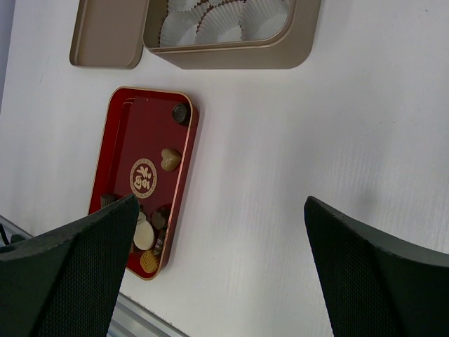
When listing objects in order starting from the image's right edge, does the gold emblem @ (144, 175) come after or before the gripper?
after

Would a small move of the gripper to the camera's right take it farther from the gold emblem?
yes

